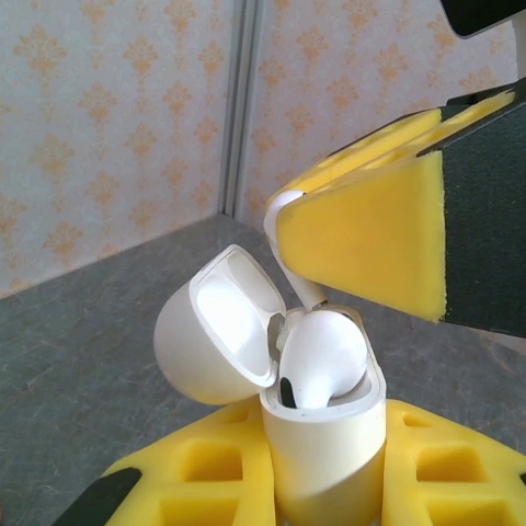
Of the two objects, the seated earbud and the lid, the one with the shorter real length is the seated earbud.
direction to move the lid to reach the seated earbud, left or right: right
